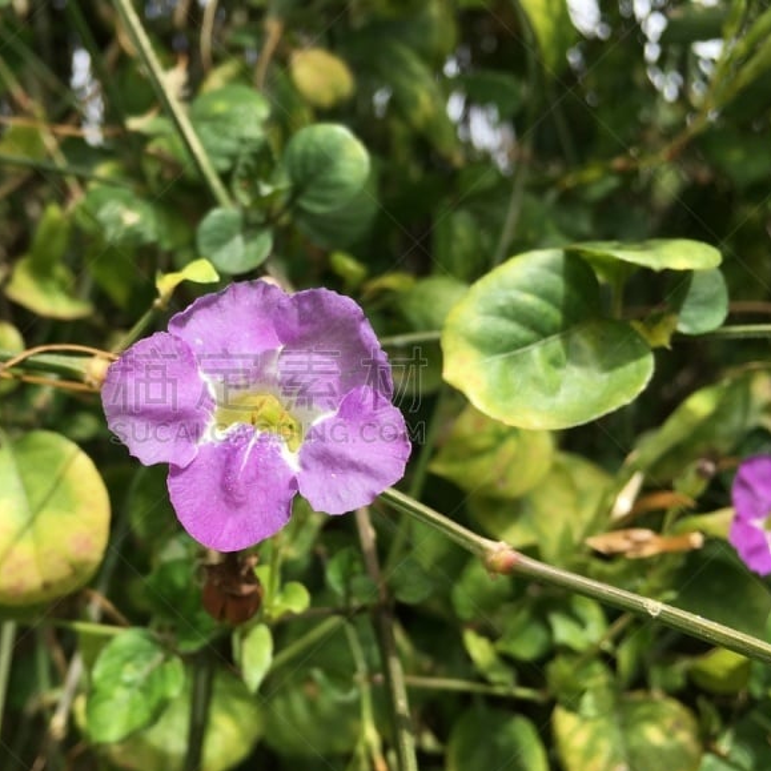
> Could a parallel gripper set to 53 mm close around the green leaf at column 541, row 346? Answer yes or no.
yes
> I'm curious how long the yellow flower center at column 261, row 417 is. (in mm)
11 mm, roughly.
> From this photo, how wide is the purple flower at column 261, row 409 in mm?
It's about 35 mm across.
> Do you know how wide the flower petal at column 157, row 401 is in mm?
My estimate is 15 mm.
